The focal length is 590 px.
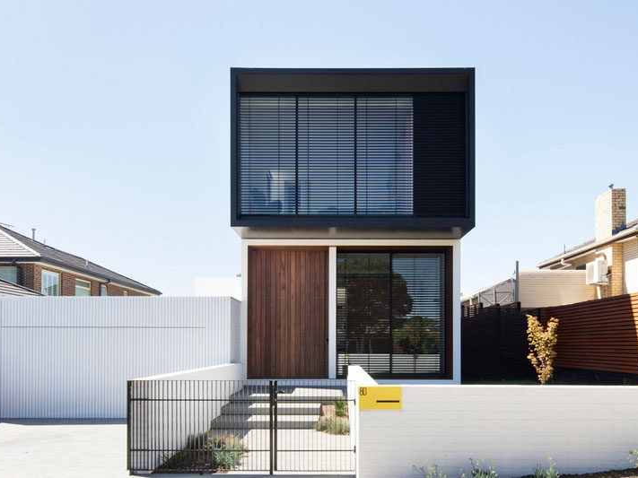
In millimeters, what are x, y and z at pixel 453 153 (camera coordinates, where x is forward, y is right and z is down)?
(12551, 2905, -1840)

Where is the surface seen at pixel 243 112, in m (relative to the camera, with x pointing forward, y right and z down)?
(12.79, -1.64, -2.76)

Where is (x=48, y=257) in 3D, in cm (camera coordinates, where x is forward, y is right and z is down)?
(2102, -957, 67)

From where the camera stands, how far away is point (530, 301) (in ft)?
75.7

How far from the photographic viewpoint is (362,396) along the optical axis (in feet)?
26.4

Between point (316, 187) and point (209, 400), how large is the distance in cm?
551

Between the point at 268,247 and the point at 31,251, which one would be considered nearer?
the point at 268,247

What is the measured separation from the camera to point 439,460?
26.3 ft

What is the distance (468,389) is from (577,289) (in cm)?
1623

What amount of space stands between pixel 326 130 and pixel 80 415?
8332mm

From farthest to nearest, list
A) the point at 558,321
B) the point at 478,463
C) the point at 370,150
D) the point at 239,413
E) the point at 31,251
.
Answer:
the point at 31,251, the point at 558,321, the point at 370,150, the point at 239,413, the point at 478,463

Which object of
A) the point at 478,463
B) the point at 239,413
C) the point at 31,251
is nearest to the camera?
the point at 478,463

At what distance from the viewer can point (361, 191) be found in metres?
12.6

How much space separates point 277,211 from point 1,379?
7.21 metres

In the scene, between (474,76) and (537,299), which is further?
(537,299)

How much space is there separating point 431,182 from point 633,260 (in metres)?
10.3

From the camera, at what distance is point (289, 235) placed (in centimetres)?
1352

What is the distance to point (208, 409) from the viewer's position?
32.3 ft

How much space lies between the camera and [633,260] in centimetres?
1893

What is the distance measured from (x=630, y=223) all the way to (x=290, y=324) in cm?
1358

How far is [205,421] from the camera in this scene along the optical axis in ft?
32.8

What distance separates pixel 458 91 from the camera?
12657 millimetres

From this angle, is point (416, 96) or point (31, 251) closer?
point (416, 96)
